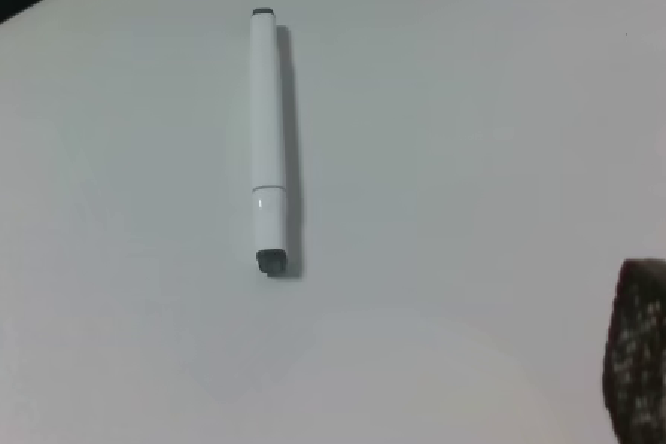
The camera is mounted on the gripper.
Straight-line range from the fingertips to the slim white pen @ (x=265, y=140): 31.6 cm.
